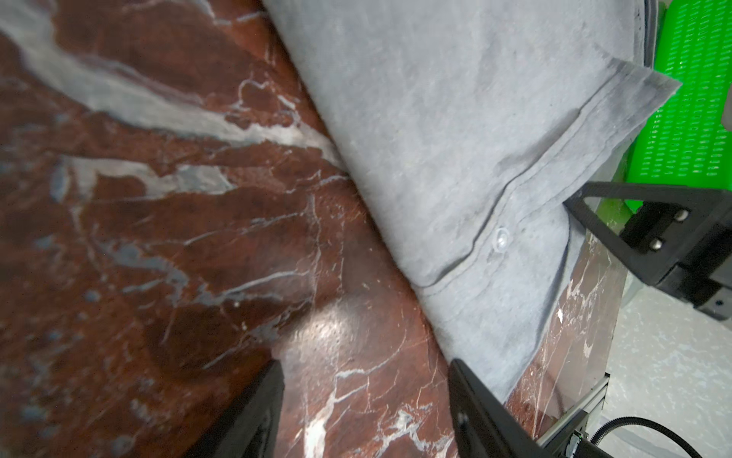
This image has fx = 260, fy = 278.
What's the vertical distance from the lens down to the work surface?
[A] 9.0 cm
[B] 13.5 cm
A
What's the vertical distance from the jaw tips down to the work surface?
2.2 cm
